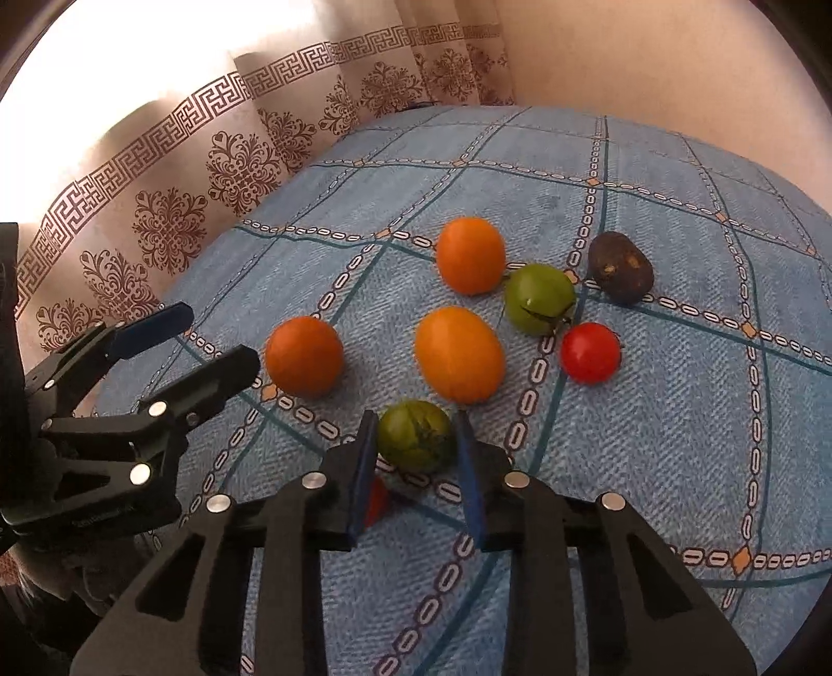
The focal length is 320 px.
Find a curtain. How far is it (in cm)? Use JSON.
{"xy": [172, 208], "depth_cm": 32.0}
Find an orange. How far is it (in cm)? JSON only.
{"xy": [304, 356], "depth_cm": 13.2}
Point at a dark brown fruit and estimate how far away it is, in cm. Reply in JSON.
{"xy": [620, 267], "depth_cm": 13.3}
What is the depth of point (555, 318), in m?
0.131
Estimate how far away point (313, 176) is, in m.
0.336
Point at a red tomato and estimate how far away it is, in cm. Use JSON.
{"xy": [590, 352], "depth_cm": 11.6}
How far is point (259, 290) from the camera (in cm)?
22.3
